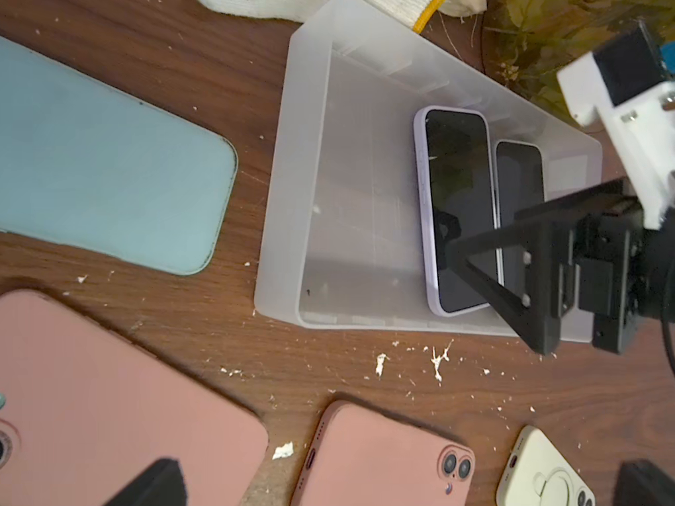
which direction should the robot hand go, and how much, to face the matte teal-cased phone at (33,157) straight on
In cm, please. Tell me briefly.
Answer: About 16.2 cm left and 1.6 cm up.
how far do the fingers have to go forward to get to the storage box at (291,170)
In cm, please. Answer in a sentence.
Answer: It's 18.0 cm.
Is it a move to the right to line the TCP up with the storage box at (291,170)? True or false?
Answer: False
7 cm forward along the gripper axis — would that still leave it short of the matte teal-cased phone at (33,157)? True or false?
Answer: True
